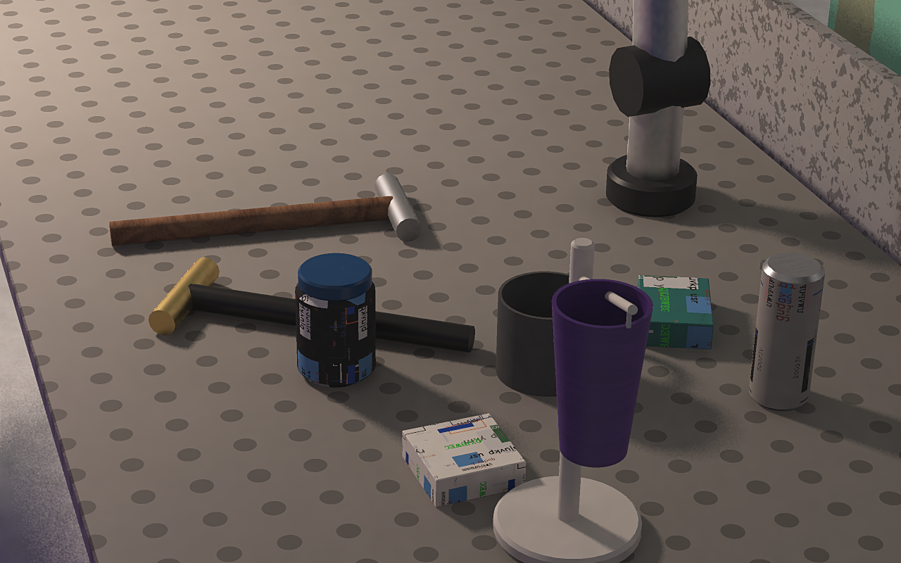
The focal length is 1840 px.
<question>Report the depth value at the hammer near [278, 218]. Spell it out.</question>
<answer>one hundred eighty-nine centimetres</answer>
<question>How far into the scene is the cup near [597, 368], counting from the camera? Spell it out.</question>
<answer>one hundred twenty centimetres</answer>
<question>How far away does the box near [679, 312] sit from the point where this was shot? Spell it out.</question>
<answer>one hundred seventy-two centimetres</answer>
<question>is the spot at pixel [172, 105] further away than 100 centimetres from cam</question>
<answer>yes</answer>
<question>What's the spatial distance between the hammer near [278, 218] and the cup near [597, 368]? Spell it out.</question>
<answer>seventy-five centimetres</answer>
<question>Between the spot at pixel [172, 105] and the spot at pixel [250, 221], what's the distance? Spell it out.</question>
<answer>thirty-six centimetres</answer>
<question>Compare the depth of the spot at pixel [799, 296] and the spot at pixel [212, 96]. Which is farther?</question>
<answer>the spot at pixel [212, 96]</answer>
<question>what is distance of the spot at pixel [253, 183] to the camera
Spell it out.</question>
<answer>two hundred one centimetres</answer>
